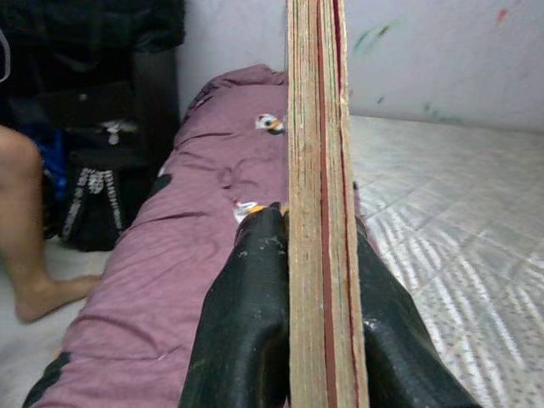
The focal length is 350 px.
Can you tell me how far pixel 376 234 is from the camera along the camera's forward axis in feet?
2.418

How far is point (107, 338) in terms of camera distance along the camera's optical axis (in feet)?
1.556

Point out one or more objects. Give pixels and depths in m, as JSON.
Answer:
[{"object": "book", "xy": [319, 205], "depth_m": 0.067}]

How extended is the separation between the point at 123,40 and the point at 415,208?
84.8 centimetres

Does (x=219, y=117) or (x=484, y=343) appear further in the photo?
(x=219, y=117)

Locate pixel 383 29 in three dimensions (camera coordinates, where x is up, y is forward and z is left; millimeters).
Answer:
(609, 1207, -389)

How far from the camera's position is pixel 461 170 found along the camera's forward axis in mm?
1022

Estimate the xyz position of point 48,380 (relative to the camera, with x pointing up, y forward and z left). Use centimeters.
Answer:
(-22.7, 43.9, 28.6)

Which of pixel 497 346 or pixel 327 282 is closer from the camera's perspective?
pixel 327 282

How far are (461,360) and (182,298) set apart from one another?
0.430 m

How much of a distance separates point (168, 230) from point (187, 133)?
43.7 cm

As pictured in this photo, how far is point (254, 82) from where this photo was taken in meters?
1.224

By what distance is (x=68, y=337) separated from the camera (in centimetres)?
49.5

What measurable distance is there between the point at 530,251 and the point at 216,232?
665 mm

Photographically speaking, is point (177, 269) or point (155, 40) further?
point (155, 40)

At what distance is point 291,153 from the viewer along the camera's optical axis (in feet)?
0.238

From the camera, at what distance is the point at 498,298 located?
61.3 cm

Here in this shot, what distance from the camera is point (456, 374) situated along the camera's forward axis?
489 mm
